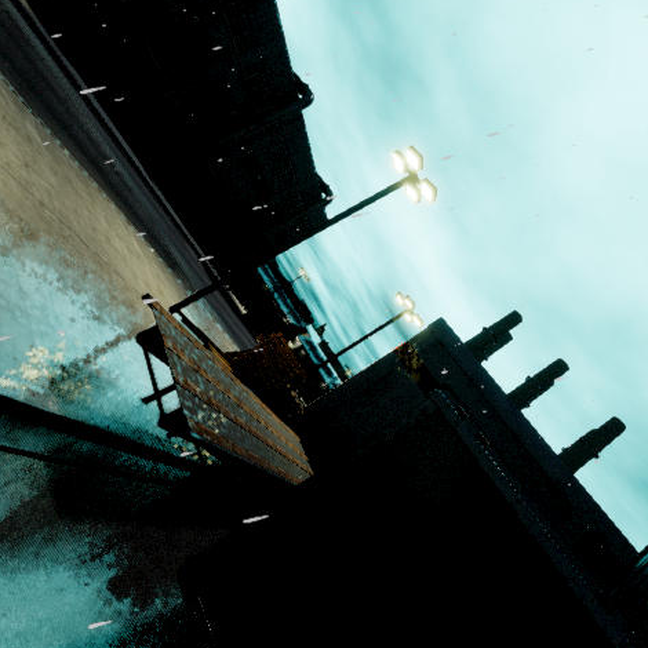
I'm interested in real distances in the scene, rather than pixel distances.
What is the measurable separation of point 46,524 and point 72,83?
28655 millimetres

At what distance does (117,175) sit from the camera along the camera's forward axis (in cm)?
2287

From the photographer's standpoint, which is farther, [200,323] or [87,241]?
[200,323]

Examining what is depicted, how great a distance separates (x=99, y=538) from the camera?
5.71m

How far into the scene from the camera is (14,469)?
4985 mm

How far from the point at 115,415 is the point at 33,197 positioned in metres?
4.89

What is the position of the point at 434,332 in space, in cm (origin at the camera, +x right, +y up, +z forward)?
(637, -40, 2465)

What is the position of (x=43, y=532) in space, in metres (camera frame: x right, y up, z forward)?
(-2.74, -2.02, 4.90)

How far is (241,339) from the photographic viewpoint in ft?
123

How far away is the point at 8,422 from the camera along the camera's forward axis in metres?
5.15

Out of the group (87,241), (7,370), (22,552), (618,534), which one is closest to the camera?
(22,552)

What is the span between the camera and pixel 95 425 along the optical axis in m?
6.36

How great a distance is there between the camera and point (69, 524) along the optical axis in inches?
210

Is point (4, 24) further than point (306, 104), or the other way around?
point (306, 104)

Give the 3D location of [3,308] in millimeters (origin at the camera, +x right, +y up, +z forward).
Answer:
(-3898, 244, 5810)

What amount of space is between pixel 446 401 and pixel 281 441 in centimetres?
800

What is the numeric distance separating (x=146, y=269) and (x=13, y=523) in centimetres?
1163

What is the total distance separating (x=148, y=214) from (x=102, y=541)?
23.1 meters

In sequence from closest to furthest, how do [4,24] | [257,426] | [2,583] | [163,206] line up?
[2,583] < [257,426] < [4,24] < [163,206]

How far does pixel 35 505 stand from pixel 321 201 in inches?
1886

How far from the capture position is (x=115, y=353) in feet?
27.8

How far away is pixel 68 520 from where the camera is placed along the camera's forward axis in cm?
535

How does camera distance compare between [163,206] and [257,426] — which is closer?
[257,426]
